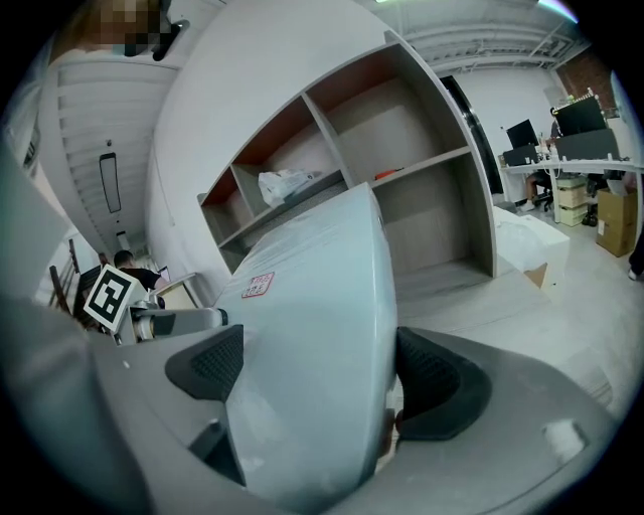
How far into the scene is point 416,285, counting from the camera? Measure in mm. ~356 millimetres
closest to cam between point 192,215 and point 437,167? point 437,167
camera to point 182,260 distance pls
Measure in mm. ~1342 millimetres
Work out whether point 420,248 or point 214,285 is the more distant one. point 214,285
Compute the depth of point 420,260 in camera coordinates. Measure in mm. ~407 millimetres
